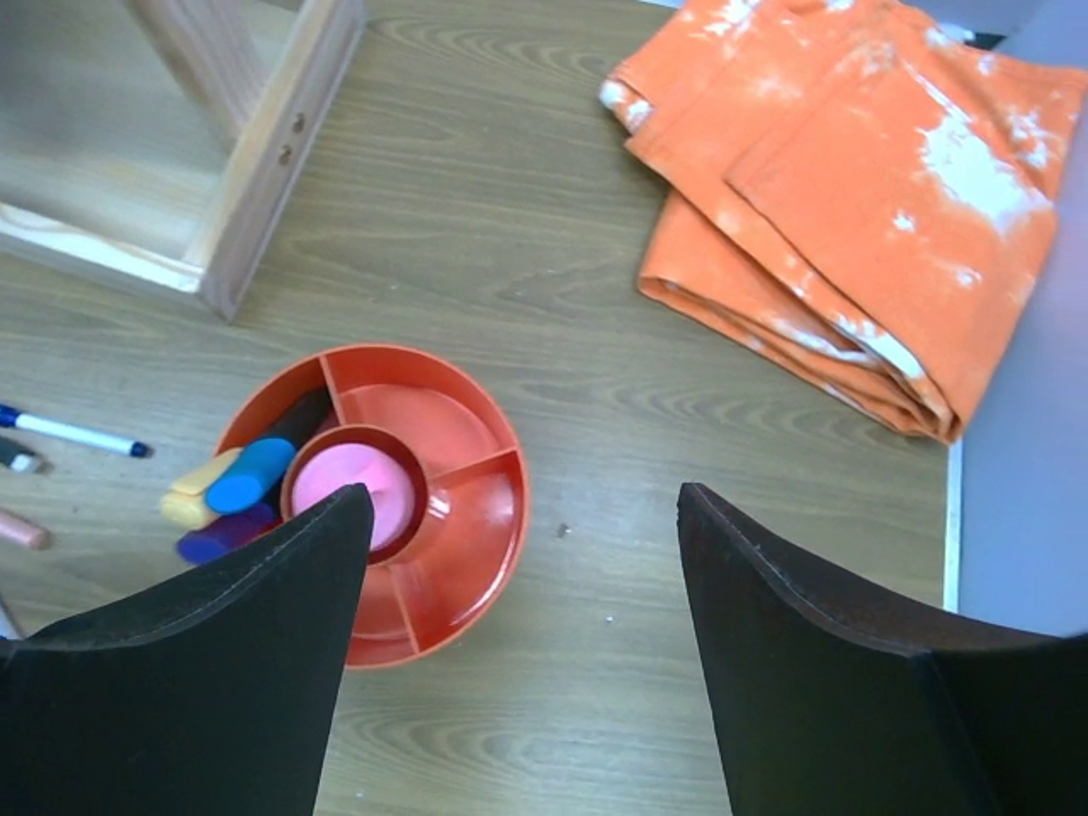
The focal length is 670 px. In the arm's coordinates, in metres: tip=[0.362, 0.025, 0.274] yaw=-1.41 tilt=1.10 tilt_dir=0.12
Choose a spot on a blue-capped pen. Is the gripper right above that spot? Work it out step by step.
Blue-capped pen: pixel (12, 417)
Spot straight below the gripper: (506, 538)
Offset right in the image ≈ -0.286 m
Offset up in the image ≈ 0.072 m
Image right, in the arm's axes = (cos(yaw), sin(yaw)) = (cos(-1.41), sin(-1.41)) = (0.160, -0.987)
Image up, in the arm's axes = (-sin(yaw), cos(yaw)) = (0.987, 0.160)
Move = offset right · image right + offset up · image up = -0.286 · (0.160, -0.987) + 0.072 · (0.987, 0.160) = (0.025, 0.294) m
Target = tip + move = (0.362, 0.025) + (0.025, 0.294) = (0.387, 0.319) m
Distance to move = √(0.025² + 0.294²) = 0.295 m
Lined up (within 0.02 m)? 0.295 ≥ 0.02, so no
